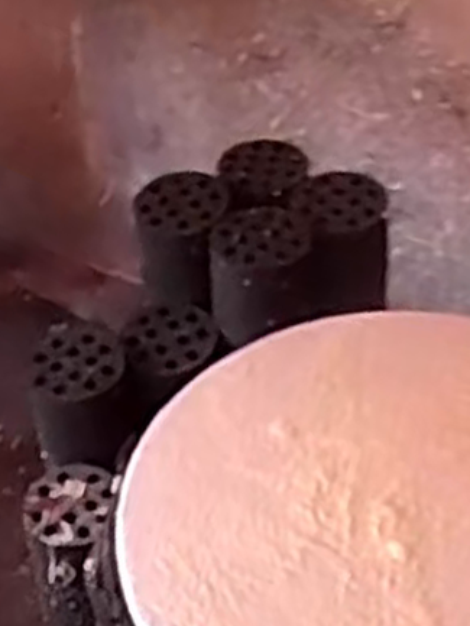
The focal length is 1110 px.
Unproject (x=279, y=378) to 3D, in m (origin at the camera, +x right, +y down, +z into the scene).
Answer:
(0.032, 0.046, 0.803)

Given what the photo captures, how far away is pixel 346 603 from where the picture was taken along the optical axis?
656 mm

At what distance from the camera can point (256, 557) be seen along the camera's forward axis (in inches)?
27.17

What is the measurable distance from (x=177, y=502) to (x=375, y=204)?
522 millimetres

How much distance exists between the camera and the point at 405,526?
2.276 ft

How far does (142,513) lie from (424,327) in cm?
26.7

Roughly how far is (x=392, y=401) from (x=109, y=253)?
51.34 inches

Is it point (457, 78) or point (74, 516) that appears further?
point (457, 78)

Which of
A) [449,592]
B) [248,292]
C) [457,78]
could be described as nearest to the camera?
[449,592]

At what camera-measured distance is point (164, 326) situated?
1157 millimetres

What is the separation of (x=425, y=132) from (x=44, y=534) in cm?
78.0

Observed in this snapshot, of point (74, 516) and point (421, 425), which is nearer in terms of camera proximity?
point (421, 425)

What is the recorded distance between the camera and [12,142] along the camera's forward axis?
1957 mm

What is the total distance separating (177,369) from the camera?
1.131 m

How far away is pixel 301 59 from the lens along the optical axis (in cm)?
152.7

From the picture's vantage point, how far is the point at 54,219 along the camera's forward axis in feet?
6.706

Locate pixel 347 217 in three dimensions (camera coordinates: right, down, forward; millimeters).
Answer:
(116, -99, 1145)

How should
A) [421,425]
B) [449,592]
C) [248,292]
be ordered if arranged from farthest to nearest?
1. [248,292]
2. [421,425]
3. [449,592]

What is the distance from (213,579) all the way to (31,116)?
4.464ft

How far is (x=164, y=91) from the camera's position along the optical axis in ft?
5.603

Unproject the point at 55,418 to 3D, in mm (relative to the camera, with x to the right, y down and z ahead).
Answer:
(-179, 105, 1108)

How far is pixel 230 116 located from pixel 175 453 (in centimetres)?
98.9

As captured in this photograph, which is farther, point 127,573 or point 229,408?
point 229,408
